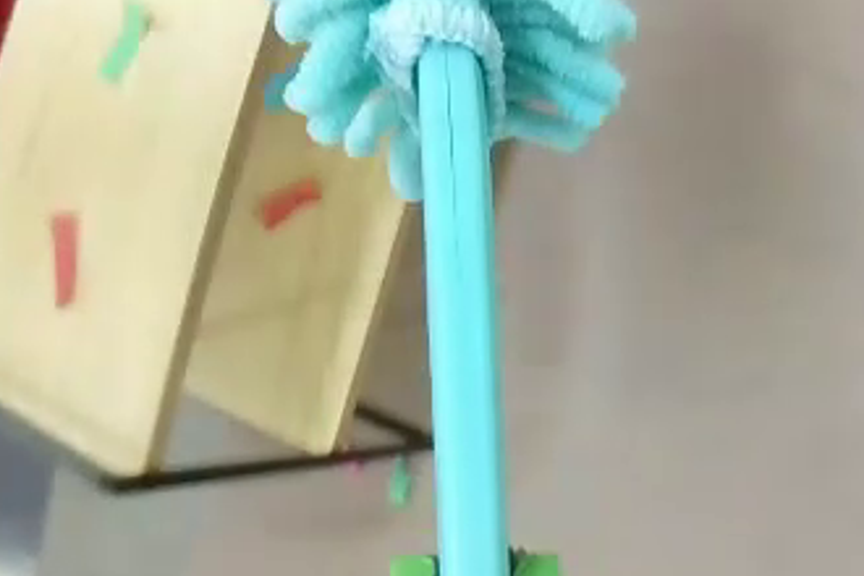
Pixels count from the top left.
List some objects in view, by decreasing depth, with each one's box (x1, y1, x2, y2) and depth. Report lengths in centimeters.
1. red tape piece: [257, 178, 322, 230], 63.5 cm
2. red tape piece: [50, 212, 79, 309], 48.1 cm

